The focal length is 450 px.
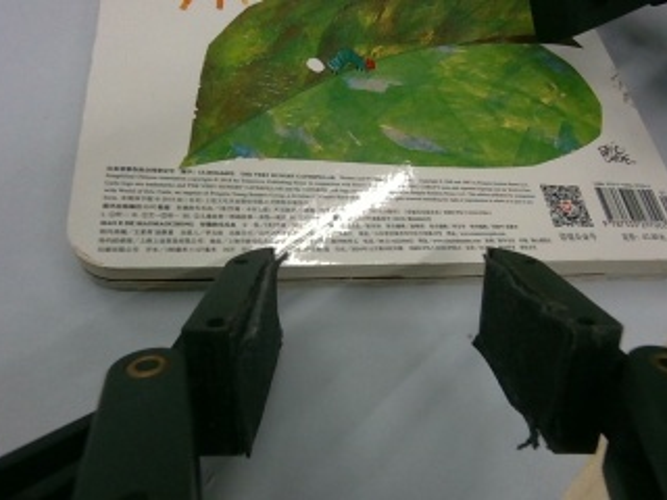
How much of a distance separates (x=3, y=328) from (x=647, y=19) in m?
0.314

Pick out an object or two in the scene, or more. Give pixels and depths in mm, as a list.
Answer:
- book [374,136]: 119 mm

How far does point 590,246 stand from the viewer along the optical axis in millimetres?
119

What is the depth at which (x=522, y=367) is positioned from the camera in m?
0.077

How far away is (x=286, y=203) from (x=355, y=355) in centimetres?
4.2

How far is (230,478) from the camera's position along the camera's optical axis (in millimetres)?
93

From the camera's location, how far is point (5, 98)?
0.120 m

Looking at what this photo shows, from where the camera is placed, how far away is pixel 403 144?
0.120 metres

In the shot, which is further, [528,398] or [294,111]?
[294,111]

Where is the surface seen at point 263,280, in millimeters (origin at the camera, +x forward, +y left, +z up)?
(82, 13, -5)

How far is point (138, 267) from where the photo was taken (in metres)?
0.088

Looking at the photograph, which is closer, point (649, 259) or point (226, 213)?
point (226, 213)

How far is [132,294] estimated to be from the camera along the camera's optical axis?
0.091 meters

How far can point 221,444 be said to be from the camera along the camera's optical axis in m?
0.068

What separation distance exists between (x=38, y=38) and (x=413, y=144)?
11.1 cm

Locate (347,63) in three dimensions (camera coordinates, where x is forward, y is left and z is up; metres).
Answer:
(0.133, -0.004, 0.055)

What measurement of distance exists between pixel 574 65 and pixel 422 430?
0.465 feet

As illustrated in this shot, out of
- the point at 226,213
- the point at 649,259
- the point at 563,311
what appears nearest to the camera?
the point at 563,311
